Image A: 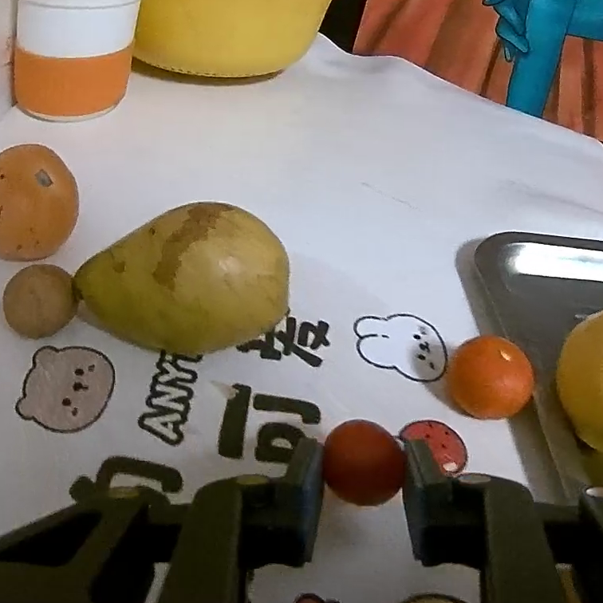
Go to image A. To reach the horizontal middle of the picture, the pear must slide right.
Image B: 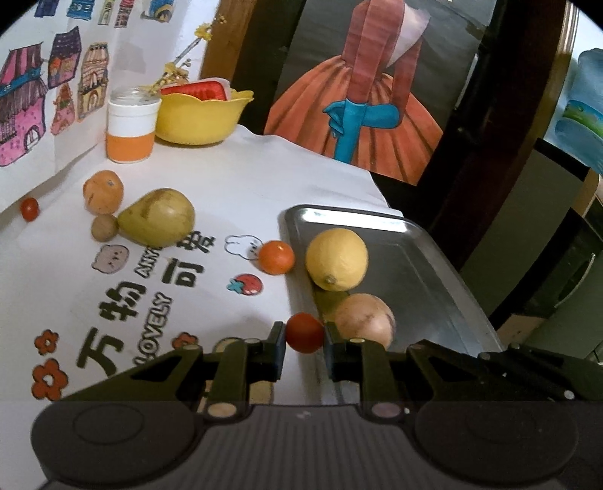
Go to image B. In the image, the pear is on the left.
